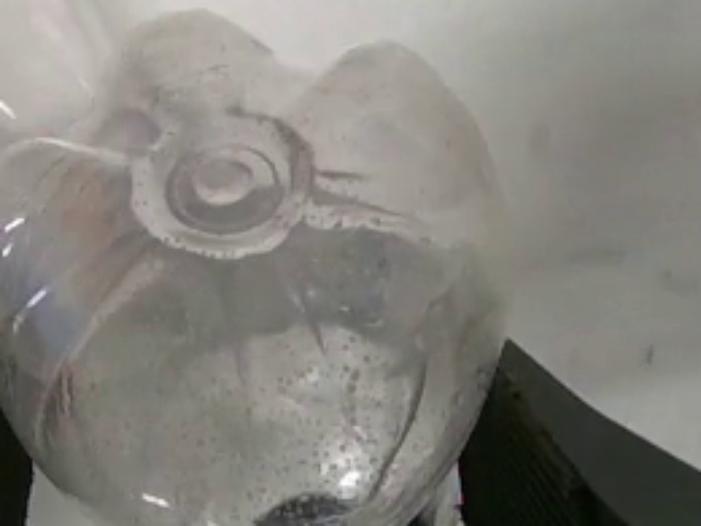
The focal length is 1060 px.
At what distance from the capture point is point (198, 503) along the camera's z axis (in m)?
0.110

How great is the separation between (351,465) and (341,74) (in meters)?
0.185

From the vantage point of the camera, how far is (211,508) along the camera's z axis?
109 millimetres

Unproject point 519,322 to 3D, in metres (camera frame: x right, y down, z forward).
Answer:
(0.050, 0.017, 0.318)

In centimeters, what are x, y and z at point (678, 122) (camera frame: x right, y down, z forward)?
(8.4, -3.6, 27.6)

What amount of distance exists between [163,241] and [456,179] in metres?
0.188

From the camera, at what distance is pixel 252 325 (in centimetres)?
11.1

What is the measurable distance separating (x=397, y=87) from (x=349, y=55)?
0.052ft

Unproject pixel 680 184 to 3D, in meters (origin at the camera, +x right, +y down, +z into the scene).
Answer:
(0.087, -0.021, 0.285)

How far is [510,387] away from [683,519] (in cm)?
3.8

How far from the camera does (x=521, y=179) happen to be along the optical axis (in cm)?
29.3

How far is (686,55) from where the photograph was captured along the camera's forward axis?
0.267 meters

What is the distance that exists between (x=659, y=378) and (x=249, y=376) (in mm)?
231

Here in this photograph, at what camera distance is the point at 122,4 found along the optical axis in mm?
291

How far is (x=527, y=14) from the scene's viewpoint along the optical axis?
26.9cm

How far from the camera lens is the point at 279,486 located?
109mm

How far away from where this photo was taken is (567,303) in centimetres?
31.1
